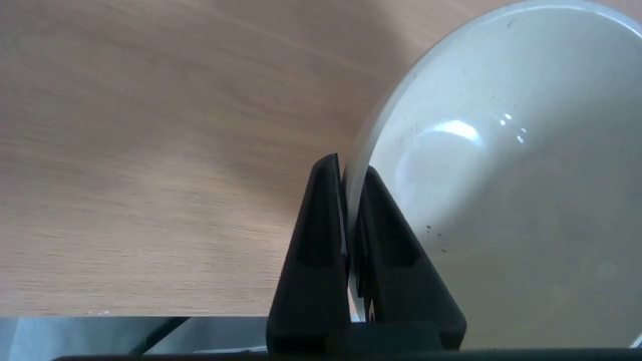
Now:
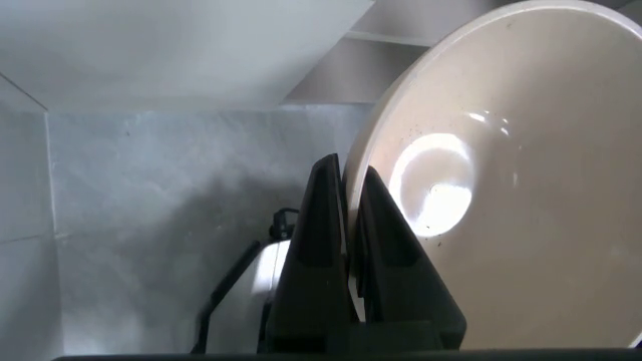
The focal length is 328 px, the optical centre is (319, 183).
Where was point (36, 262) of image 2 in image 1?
out of view
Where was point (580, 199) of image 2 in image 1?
out of view
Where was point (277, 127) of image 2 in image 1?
hidden
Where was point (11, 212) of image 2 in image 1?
out of view
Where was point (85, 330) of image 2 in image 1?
out of view
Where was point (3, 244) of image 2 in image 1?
out of view
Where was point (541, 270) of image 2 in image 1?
out of view
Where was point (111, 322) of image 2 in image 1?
out of view
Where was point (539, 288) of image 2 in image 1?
out of view
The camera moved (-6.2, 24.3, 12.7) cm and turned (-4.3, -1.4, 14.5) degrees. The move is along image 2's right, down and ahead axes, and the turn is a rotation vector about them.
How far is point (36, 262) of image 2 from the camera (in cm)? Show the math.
Same point in image 1: out of view, so can't triangulate
Depth ≈ 50.3 cm
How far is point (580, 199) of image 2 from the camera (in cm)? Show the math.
Same point in image 1: out of view, so can't triangulate
Depth ≈ 15.9 cm
